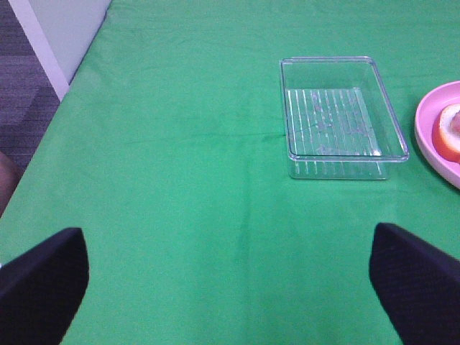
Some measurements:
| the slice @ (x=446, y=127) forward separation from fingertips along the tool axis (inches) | 13.2 |
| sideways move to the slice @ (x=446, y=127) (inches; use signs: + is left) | -11.1 |
